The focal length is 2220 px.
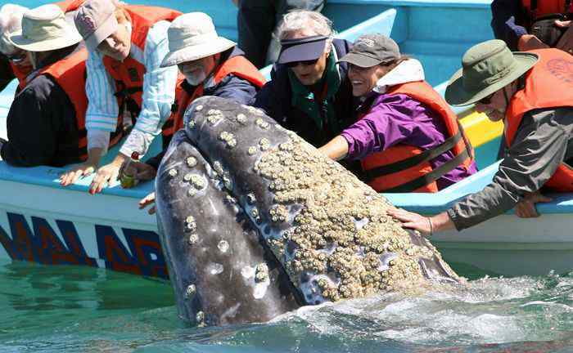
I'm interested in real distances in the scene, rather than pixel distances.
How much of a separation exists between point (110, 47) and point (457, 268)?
3589 millimetres

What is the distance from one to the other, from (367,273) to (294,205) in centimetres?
50

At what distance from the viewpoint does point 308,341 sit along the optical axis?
36.3 ft

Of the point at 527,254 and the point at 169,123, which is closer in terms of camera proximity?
the point at 527,254

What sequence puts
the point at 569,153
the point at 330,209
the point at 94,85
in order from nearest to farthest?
the point at 330,209 → the point at 569,153 → the point at 94,85

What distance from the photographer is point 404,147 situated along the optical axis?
14.5m

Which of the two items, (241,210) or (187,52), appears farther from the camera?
(187,52)

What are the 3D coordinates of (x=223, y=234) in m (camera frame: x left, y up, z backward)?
(0.32, -0.30, -11.29)

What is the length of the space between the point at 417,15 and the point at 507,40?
514cm

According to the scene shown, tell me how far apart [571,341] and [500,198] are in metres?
2.68

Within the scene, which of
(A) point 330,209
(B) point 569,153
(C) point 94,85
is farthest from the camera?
(C) point 94,85

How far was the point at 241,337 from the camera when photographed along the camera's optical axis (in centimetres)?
1105

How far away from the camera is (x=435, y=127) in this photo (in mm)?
14570

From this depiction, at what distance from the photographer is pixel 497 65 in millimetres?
13086

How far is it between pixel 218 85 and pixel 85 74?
2884 mm

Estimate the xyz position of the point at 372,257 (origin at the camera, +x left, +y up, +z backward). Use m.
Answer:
(-0.43, -0.41, -11.16)

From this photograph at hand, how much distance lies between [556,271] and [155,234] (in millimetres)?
3865

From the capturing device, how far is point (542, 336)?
424 inches

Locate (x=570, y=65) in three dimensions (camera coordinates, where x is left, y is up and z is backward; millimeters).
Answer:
(-1752, 685, -13742)

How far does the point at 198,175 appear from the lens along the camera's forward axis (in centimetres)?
1145

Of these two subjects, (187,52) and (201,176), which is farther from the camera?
(187,52)

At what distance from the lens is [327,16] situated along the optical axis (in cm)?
2339

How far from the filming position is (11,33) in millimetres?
18687
